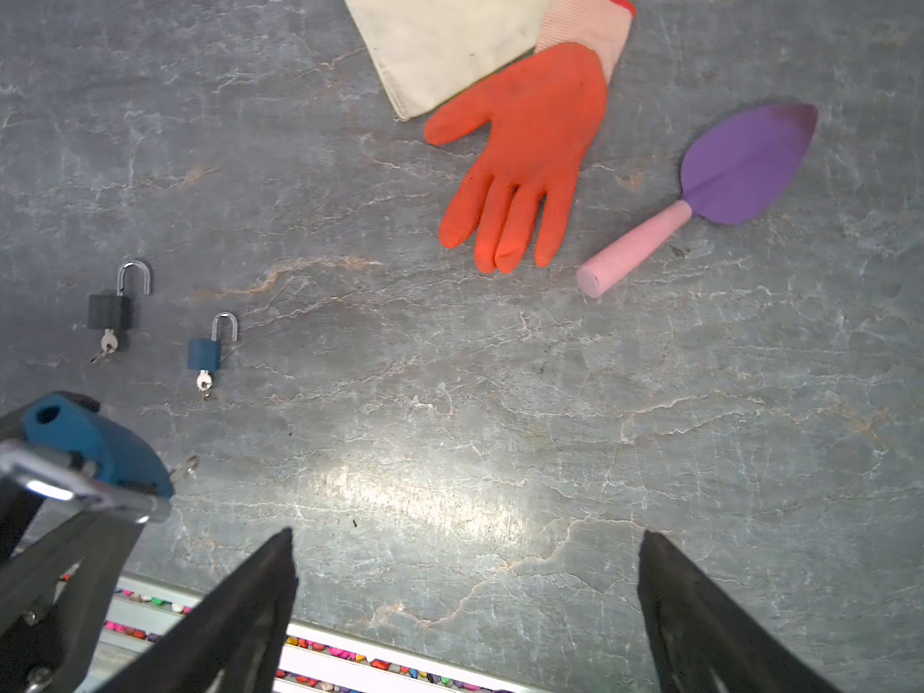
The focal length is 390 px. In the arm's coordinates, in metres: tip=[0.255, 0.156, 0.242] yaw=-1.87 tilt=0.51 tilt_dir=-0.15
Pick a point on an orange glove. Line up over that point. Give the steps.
Orange glove: pixel (542, 102)
Going straight down, the gripper lands at: (485, 407)
Offset right in the picture ≈ 0.047 m
Offset up in the picture ≈ 0.226 m
Picture right, in the arm's axes = (cos(yaw), sin(yaw)) = (cos(-1.87), sin(-1.87)) = (-0.295, -0.956)
Picture up, in the arm's axes = (-sin(yaw), cos(yaw)) = (0.956, -0.295)
Move = offset right × picture right + offset up × picture up = 0.047 × (-0.295, -0.956) + 0.226 × (0.956, -0.295) = (0.202, -0.112) m
Target = tip + move = (0.255, 0.156) + (0.202, -0.112) = (0.457, 0.044) m
Distance to move = √(0.202² + (-0.112)²) = 0.231 m
Lined up to begin with (within 0.02 m)? 0.231 ≥ 0.02, so no
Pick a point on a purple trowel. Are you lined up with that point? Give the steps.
Purple trowel: pixel (742, 162)
Going straight down, the gripper lands at: (485, 407)
Offset right in the picture ≈ 0.202 m
Offset up in the picture ≈ 0.180 m
Picture right, in the arm's axes = (cos(yaw), sin(yaw)) = (cos(-1.87), sin(-1.87)) = (-0.295, -0.956)
Picture up, in the arm's axes = (-sin(yaw), cos(yaw)) = (0.956, -0.295)
Move = offset right × picture right + offset up × picture up = 0.202 × (-0.295, -0.956) + 0.180 × (0.956, -0.295) = (0.112, -0.246) m
Target = tip + move = (0.255, 0.156) + (0.112, -0.246) = (0.367, -0.090) m
Distance to move = √(0.112² + (-0.246)²) = 0.270 m
Lined up (within 0.02 m)? 0.270 ≥ 0.02, so no
